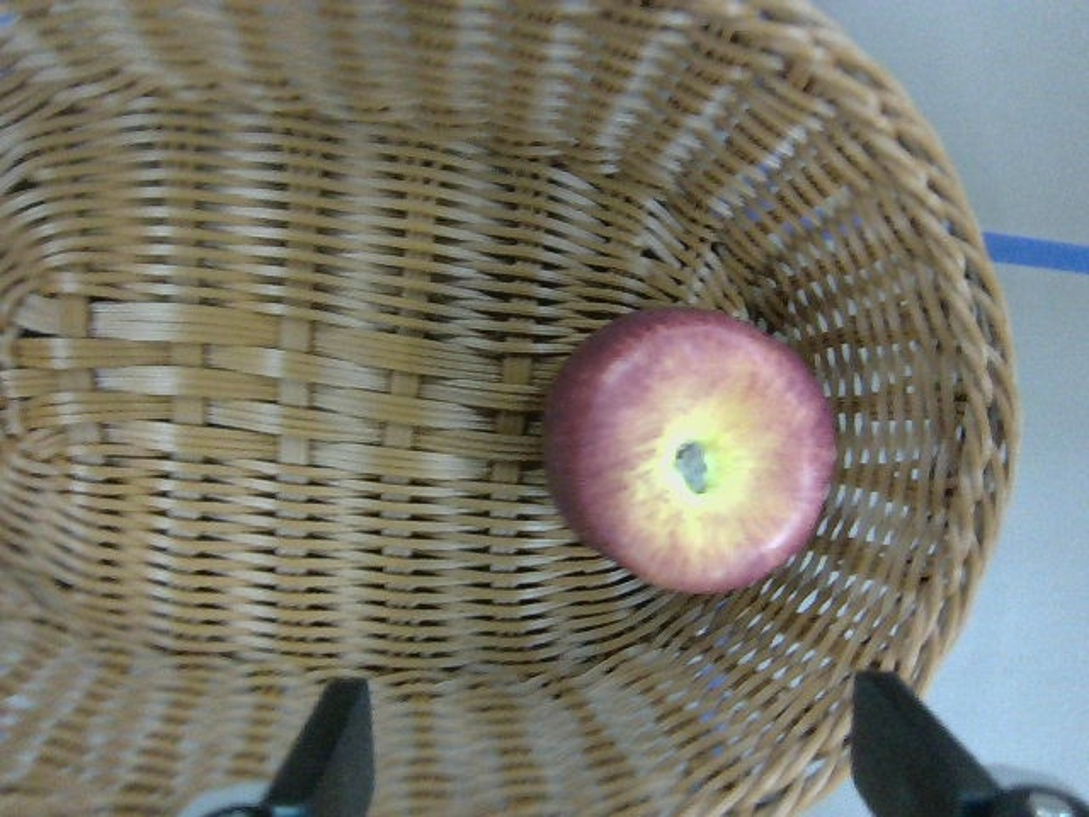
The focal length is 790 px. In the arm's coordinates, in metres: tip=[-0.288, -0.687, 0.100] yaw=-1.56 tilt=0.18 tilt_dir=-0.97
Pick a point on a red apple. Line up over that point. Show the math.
Red apple: pixel (689, 426)
Spot straight below the gripper: (540, 580)
Error right in the image ~ 0.031 m
Error up in the image ~ 0.052 m
Image right, in the arm's axes = (cos(yaw), sin(yaw)) = (cos(-1.56), sin(-1.56)) = (0.011, -1.000)
Image up, in the arm's axes = (-sin(yaw), cos(yaw)) = (1.000, 0.011)
Move = error right * image right + error up * image up = 0.031 * (0.011, -1.000) + 0.052 * (1.000, 0.011) = (0.052, -0.030) m
New position = tip + move = (-0.288, -0.687) + (0.052, -0.030) = (-0.236, -0.717) m
Length of the move = sqrt(0.052**2 + (-0.030)**2) = 0.060 m
Lined up before moving (within 0.02 m)? 0.060 >= 0.02, so no
